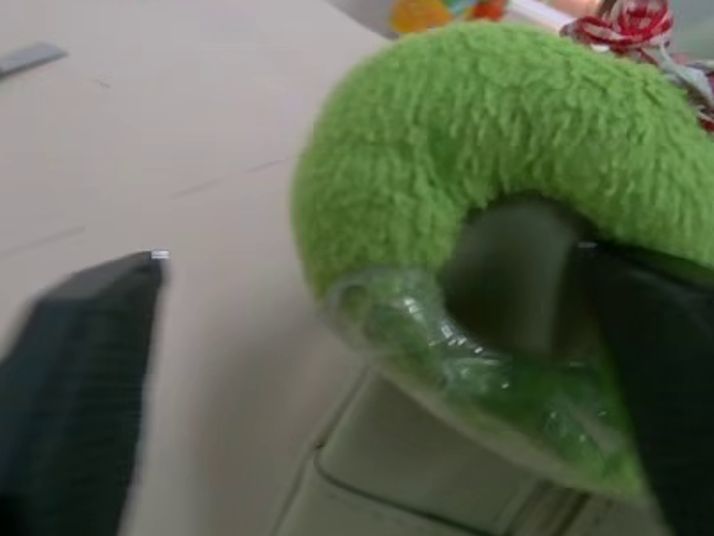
> Which is at less depth: point (73, 346) or point (316, 182)? Return JSON.
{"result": "point (73, 346)"}
> point (307, 225) or point (689, 332) nearer to camera
Return JSON.
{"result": "point (689, 332)"}
> Measure how far point (689, 332) and point (316, 182) are from each other. Report lengths in mm. A rough figure will do. Return JSON.
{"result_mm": 50}
> Point (604, 442) — depth? Report lengths in mm. A rough figure will do. Return JSON.
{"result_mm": 101}
> distance point (705, 358) and point (615, 412)
Report lengths in mm. A rough figure will do. Return JSON.
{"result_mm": 29}
> From this vantage point, how far off is point (705, 358)? Report lengths in mm. A rough figure will do. Return JSON.
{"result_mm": 75}
> What depth does the camera see point (615, 412) at? Report lengths in mm. A rough figure will do. Return JSON.
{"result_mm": 102}
> From point (73, 346), how far is point (307, 225)? Report lengths in mm. A rough figure will do. Return JSON.
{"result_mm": 39}
